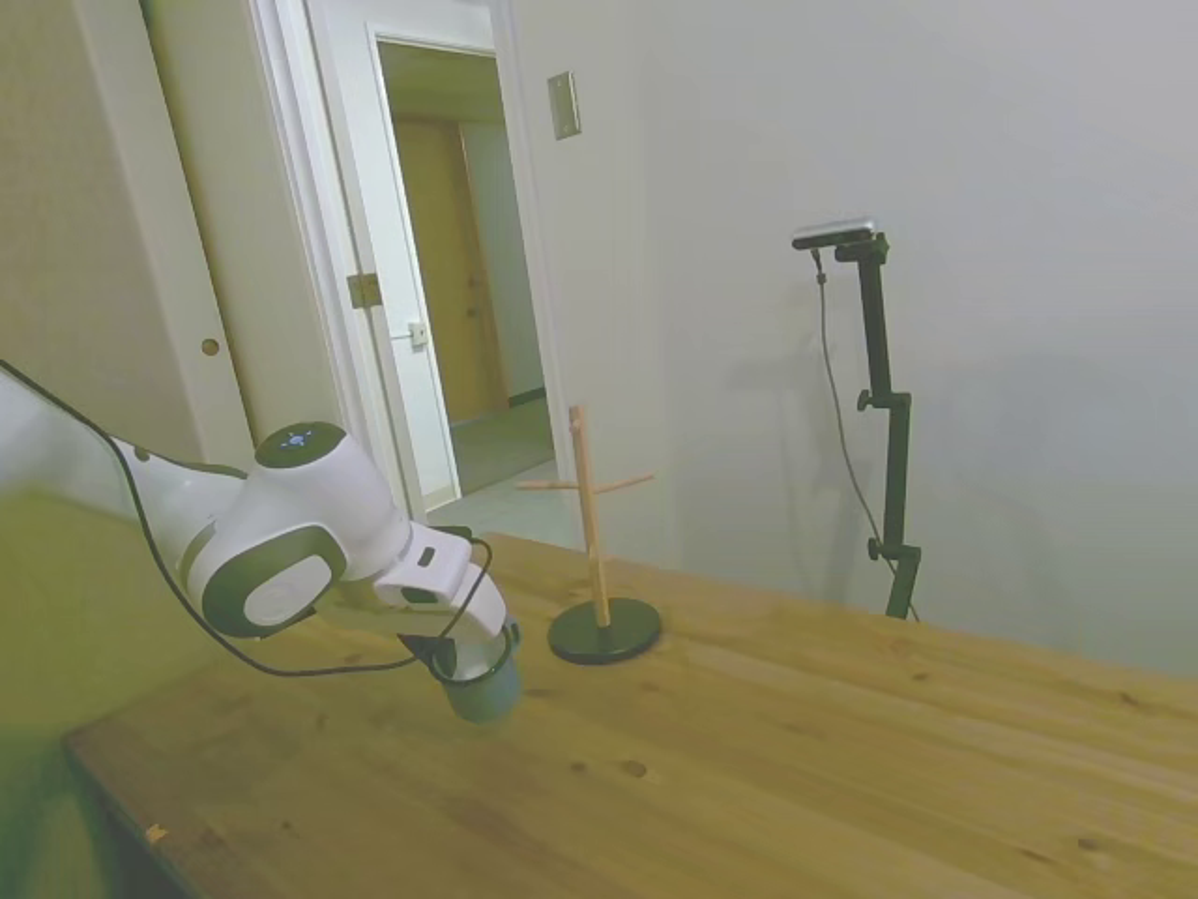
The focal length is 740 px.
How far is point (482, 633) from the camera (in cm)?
71.0
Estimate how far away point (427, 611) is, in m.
0.712
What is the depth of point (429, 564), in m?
0.670
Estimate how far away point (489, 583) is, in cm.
70.8
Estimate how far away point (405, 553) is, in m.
0.666
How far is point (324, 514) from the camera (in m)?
0.594
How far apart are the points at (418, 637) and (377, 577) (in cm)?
13.5
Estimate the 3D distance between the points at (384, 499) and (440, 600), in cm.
10.5
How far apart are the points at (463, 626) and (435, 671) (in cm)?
12.8
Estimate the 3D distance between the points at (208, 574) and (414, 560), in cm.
17.1
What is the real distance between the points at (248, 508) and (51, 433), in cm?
15.0
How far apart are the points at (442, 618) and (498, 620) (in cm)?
5.4
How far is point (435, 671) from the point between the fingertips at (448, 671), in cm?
2.1
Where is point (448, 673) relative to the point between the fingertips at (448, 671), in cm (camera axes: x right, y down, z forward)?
0.4, -0.4, -2.1
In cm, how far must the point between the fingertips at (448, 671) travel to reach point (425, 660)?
4.1
